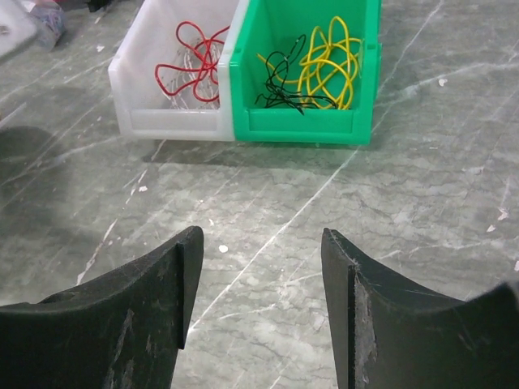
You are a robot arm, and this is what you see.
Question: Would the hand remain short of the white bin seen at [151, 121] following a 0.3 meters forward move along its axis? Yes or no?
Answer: no

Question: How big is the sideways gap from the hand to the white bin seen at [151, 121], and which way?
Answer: Probably 11.5 centimeters to the left.

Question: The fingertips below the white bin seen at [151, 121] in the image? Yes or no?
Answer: Yes.

